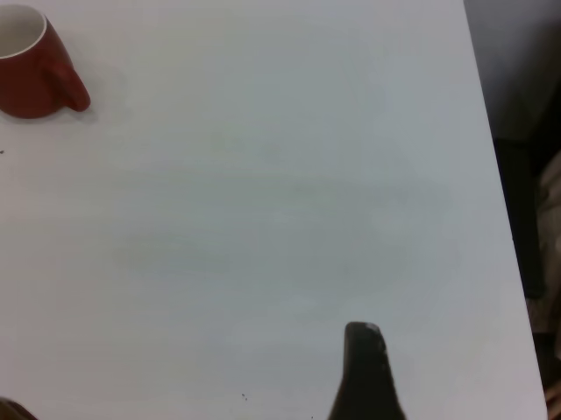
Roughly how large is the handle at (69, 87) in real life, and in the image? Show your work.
Real size ≈ 5.9 cm
Edges: (54, 61), (82, 110)
Apparent size = sqrt((82 - 54)^2 + (110 - 61)^2) = 56 px
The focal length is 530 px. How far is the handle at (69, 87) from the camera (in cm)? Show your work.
Depth = focal length * real size / apparent size = 530 * 5.9 / 56 = 55.8 cm
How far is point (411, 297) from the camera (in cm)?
49.0
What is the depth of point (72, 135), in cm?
56.6
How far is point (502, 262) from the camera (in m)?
0.51
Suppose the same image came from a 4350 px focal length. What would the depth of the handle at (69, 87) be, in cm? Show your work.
Depth = focal length * real size / apparent size = 4350 * 5.9 / 56 = 458.3 cm
